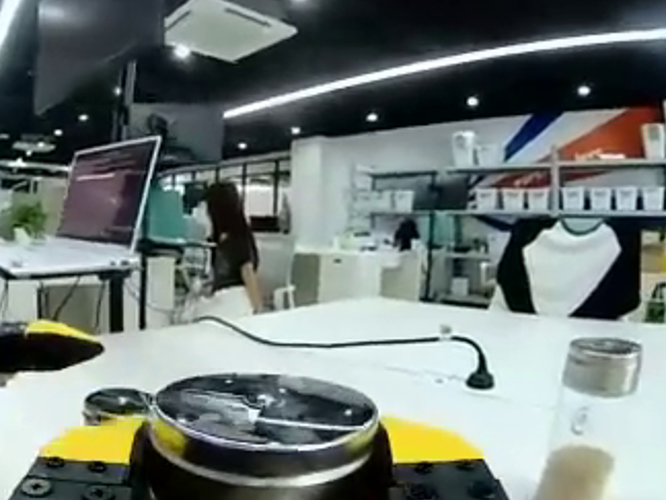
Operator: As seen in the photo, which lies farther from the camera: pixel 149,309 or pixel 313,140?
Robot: pixel 313,140
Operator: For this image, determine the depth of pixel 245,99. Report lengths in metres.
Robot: 5.12 m
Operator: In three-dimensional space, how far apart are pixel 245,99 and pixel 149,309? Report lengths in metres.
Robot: 3.75 m
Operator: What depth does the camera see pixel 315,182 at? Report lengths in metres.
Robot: 5.66 m
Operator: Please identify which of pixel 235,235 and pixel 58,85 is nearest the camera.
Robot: pixel 58,85
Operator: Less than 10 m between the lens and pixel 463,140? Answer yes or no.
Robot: yes
